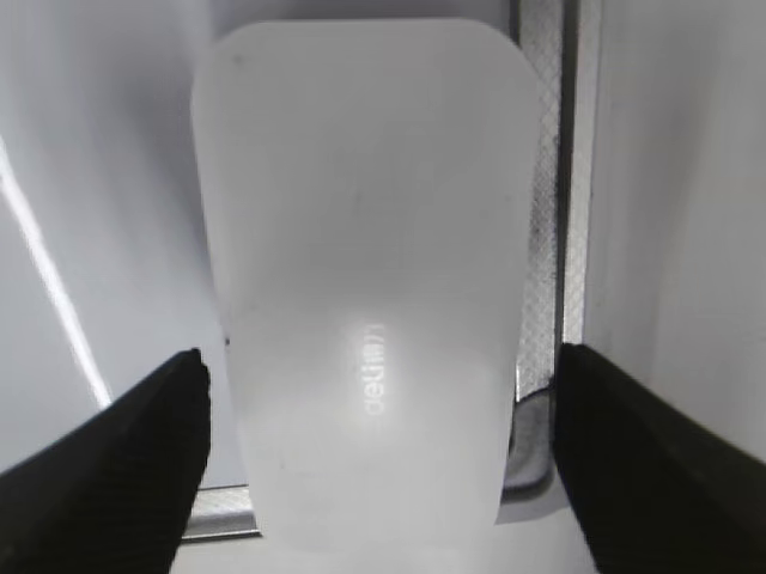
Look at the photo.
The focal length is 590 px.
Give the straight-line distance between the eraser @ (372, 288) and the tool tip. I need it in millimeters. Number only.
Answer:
21
